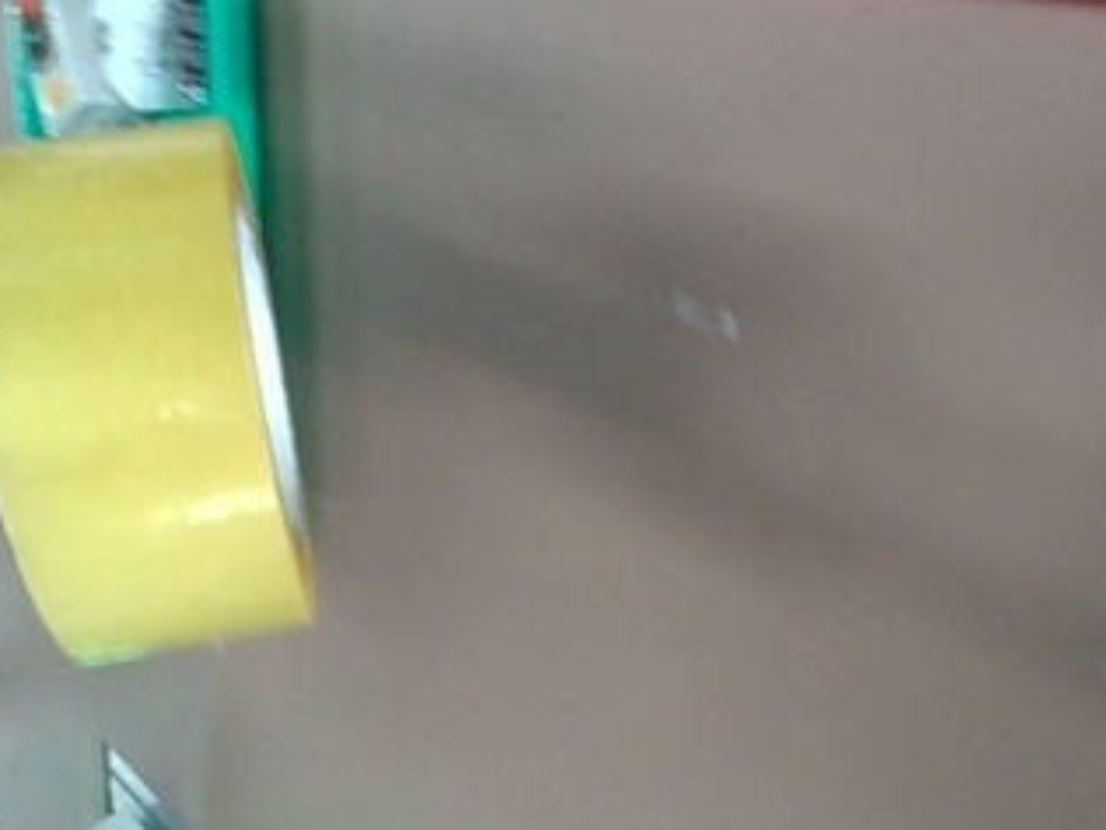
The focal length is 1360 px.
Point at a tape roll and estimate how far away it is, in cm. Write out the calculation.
Location: (124, 358)
Opposite edges: (86, 137), (171, 644)
Size in pixels = sqrt((171 - 86)^2 + (644 - 137)^2) = 514 px
Physical size: about 10.3 cm
Depth = focal length * physical size / size in pixels = 1360 * 10.3 / 514 = 27.3 cm
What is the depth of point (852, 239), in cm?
43.2
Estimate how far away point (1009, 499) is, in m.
0.408
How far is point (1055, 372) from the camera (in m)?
0.389
